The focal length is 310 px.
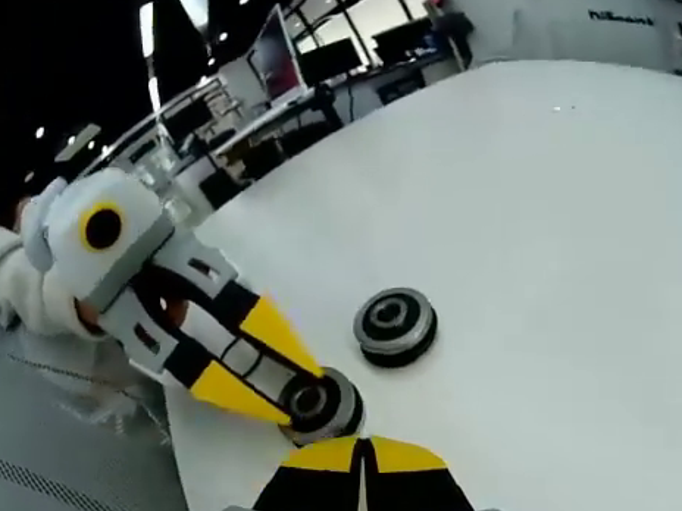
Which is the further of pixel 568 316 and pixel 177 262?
pixel 177 262

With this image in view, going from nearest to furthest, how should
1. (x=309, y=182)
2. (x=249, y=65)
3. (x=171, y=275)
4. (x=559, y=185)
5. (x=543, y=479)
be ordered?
(x=543, y=479)
(x=171, y=275)
(x=559, y=185)
(x=309, y=182)
(x=249, y=65)

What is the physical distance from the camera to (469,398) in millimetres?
118

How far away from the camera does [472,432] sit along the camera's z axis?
0.106 m

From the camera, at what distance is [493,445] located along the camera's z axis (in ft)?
0.318

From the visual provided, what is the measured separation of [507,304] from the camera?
0.483ft

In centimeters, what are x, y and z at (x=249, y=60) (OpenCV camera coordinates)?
(-151.6, -315.5, 416.5)

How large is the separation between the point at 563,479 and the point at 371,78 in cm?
211.0

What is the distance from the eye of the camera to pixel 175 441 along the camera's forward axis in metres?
0.166

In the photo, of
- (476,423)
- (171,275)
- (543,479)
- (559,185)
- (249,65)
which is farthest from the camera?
(249,65)

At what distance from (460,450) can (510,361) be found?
4.7 cm

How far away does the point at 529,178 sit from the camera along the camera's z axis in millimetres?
227

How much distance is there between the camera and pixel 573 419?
0.087 m

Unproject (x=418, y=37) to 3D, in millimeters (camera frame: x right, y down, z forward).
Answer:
(615, -1915, 2160)

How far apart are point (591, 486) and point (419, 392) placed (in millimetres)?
92

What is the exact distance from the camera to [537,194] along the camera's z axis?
0.206 m

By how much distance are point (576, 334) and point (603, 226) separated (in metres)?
0.092

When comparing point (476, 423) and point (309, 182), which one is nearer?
point (476, 423)

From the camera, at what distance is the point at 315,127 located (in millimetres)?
2318

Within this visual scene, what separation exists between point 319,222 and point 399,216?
0.091m

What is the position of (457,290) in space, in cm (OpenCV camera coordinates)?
(6.8, 1.9, 17.1)

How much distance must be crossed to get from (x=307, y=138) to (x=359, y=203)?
228.4 cm

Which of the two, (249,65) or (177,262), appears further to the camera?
(249,65)
